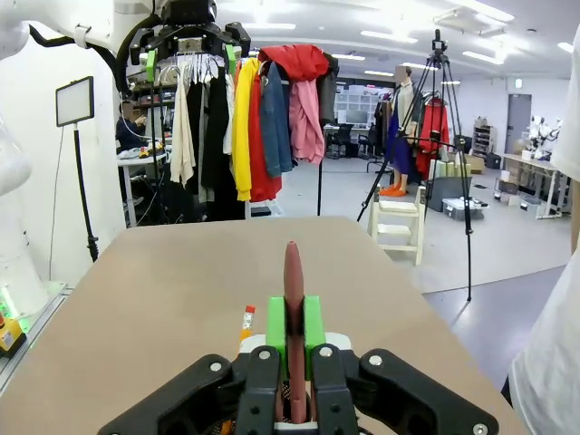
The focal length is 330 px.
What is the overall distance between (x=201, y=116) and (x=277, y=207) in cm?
217.2

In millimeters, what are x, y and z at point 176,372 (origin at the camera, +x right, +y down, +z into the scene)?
(-136, 173, 351)

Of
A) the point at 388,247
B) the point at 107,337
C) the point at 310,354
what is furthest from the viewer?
the point at 388,247

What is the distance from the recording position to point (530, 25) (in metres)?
3.049

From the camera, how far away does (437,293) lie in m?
2.190

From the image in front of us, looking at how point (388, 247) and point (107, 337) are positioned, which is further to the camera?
point (388, 247)

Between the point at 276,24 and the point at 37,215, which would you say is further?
the point at 276,24

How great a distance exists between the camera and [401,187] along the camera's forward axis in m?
4.531

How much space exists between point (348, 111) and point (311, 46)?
4258mm

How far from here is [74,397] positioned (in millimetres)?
288

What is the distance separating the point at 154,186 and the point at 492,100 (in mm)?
6334

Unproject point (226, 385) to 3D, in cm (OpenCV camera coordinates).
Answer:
(-2.1, 5.2, 9.9)

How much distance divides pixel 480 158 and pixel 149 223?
605.7 cm

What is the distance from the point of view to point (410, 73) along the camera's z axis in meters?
4.301

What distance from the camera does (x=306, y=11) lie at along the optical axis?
4.144 metres

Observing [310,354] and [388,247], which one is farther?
[388,247]

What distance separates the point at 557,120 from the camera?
448.6 cm

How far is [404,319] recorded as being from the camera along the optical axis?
0.441m

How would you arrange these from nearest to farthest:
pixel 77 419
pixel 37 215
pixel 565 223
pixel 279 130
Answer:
pixel 77 419
pixel 37 215
pixel 279 130
pixel 565 223

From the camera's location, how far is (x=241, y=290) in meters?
0.526

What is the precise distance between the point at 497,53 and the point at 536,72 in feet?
3.830

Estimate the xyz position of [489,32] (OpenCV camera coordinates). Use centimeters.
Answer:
(302.1, -294.1, 369.3)

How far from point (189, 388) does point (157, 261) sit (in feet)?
1.886
